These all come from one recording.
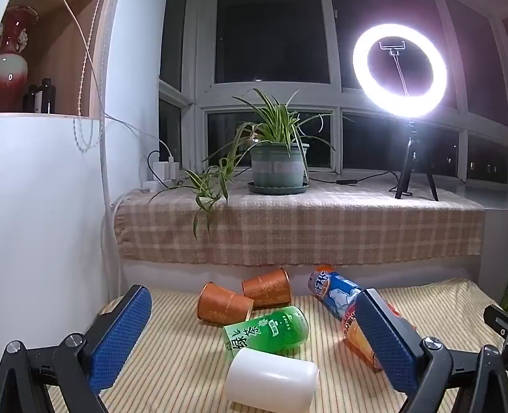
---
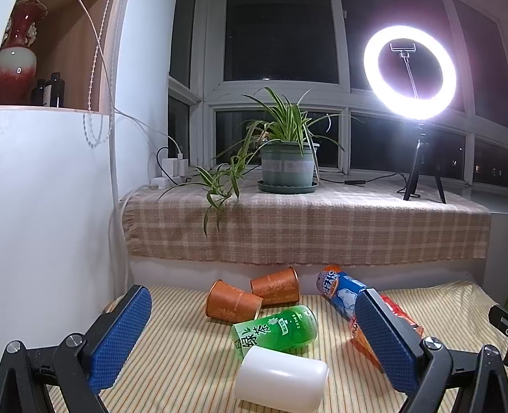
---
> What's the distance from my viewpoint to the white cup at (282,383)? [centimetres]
around 21.0 cm
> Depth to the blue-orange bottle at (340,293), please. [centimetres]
around 41.0 cm
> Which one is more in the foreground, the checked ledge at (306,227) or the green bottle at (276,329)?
the green bottle
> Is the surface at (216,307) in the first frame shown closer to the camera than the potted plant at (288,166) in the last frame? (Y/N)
Y
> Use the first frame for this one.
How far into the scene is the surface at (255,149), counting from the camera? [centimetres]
around 57.0 cm
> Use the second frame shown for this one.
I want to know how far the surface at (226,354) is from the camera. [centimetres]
around 32.2 cm
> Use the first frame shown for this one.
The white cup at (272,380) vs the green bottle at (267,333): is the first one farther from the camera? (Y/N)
N
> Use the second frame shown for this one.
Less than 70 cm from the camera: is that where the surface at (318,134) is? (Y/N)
N
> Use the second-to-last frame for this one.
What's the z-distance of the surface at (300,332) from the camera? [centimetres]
around 31.4 cm
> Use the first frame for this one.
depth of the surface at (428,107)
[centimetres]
around 47.5 cm
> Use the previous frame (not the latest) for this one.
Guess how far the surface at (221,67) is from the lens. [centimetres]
around 112.8 cm
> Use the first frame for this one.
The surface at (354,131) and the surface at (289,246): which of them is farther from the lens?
the surface at (354,131)
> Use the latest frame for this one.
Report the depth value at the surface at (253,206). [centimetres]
around 48.1 cm
